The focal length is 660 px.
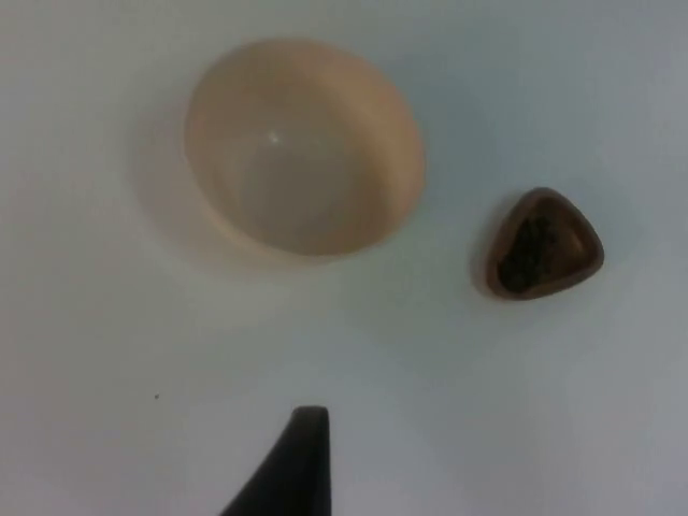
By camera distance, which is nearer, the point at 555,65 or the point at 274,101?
the point at 274,101

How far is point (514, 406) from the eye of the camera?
1.450 feet

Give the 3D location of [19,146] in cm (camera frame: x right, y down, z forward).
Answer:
(-20.3, -7.6, 41.2)

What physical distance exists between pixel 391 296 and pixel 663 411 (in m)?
0.21

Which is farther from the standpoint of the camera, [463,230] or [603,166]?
[603,166]

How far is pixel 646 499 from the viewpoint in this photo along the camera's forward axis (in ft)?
1.46

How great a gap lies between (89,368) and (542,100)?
0.40 meters

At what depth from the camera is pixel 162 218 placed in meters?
0.42

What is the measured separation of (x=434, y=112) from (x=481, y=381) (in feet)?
0.69

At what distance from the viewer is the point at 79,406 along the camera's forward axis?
36.9cm

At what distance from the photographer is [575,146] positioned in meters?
0.54

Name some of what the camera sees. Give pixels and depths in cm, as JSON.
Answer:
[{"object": "bowl", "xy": [304, 146], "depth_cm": 46.8}, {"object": "cup", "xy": [543, 243], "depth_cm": 47.7}]

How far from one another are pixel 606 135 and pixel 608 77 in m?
0.06

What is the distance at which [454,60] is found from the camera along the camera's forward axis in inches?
21.07

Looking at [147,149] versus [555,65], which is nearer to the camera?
[147,149]

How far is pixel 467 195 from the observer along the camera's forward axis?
491 millimetres

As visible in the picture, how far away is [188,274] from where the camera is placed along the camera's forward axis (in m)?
0.41

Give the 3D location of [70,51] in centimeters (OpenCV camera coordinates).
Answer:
(-18.6, -14.6, 44.5)
